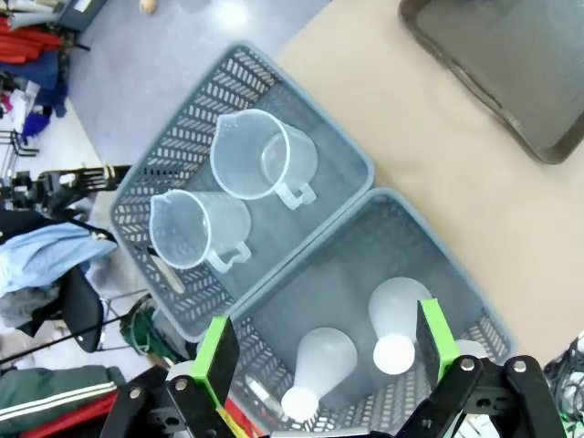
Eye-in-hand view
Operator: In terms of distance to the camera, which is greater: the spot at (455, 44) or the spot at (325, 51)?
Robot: spot at (325, 51)
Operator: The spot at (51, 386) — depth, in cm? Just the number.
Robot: 80.8
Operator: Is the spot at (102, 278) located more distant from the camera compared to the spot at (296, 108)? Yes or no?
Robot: Yes
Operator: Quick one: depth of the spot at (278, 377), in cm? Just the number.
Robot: 45.0
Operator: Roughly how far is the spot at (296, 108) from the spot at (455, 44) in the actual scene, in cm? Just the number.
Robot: 23.6
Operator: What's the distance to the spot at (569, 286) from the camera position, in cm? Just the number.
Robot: 32.9
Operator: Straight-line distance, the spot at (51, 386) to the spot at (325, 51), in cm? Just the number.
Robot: 123.5
